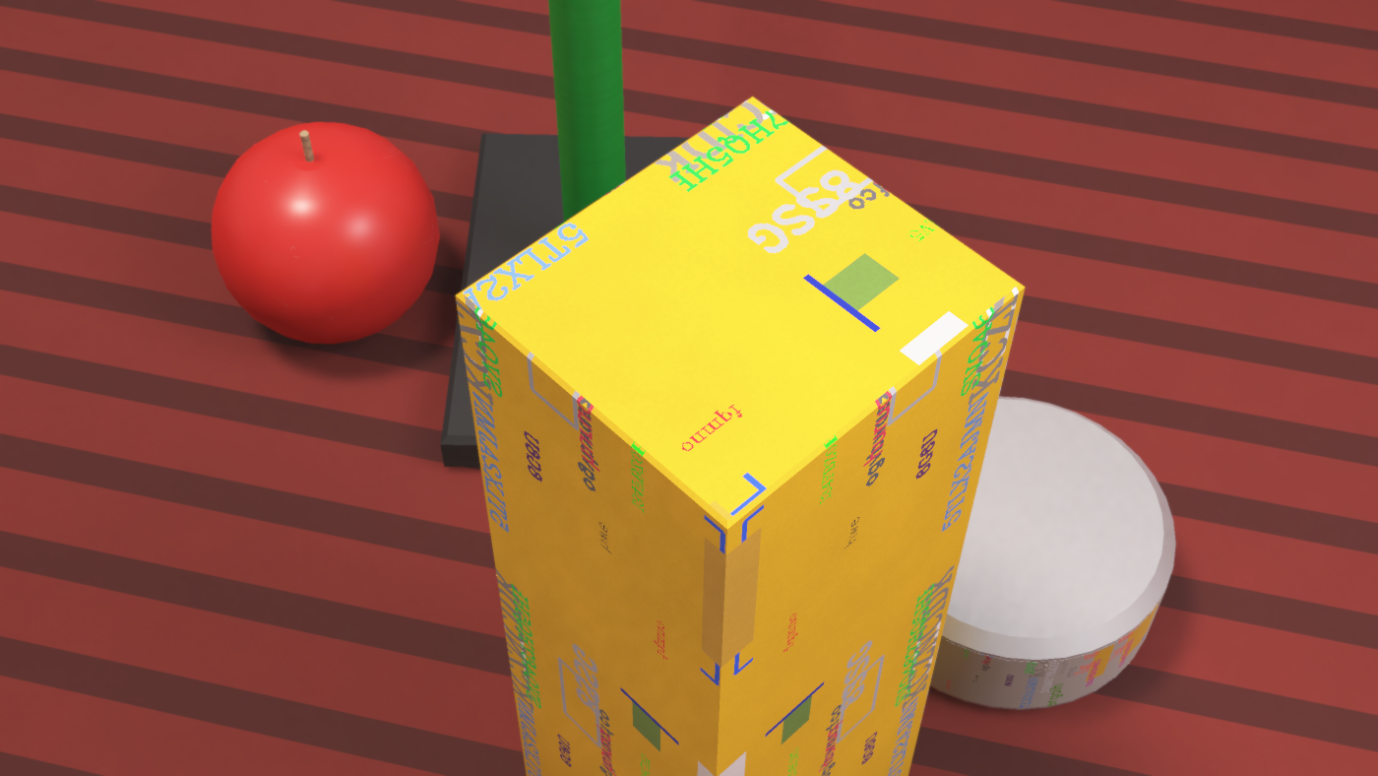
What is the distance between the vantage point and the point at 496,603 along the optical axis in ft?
1.610

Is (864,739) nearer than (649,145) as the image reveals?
Yes

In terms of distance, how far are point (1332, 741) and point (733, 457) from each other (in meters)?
0.262

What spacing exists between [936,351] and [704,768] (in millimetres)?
102

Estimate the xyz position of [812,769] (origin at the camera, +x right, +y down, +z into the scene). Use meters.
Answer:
(0.027, 0.084, 0.387)

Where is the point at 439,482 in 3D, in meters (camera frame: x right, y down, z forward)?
(-0.074, 0.028, 0.516)

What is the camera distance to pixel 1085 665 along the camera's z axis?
1.485 feet

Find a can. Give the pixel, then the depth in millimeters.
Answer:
(1053, 563), 459 millimeters

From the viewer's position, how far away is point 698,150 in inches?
12.73

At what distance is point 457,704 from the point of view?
47.1 centimetres

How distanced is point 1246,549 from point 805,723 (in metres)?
0.197

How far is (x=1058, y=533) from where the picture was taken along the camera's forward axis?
0.465 meters

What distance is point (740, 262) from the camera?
30.6 centimetres

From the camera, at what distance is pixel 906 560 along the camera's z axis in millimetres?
347

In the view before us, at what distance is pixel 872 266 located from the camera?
306 mm

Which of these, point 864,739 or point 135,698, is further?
point 135,698

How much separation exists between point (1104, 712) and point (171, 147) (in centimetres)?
36.1

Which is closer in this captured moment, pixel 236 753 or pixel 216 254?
pixel 236 753
